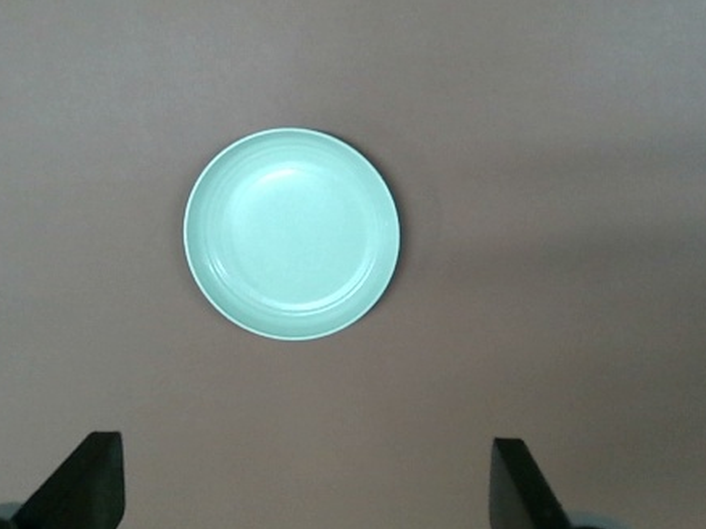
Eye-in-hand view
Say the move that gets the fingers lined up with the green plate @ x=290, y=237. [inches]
left by 1.8, then up by 0.8
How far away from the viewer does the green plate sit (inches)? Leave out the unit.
23.5
